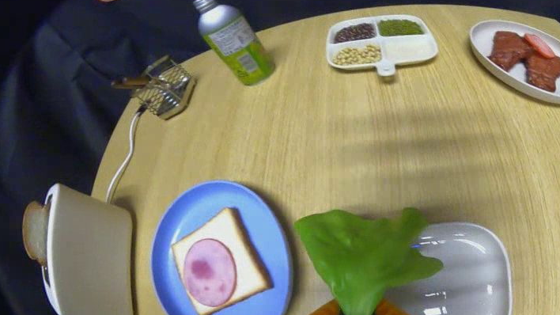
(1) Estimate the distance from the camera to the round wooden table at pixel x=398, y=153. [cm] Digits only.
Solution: 24.9
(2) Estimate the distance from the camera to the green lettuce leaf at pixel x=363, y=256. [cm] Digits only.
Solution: 13.2
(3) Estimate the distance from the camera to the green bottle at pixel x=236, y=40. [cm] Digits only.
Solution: 33.6
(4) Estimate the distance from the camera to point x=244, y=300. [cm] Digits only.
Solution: 23.2
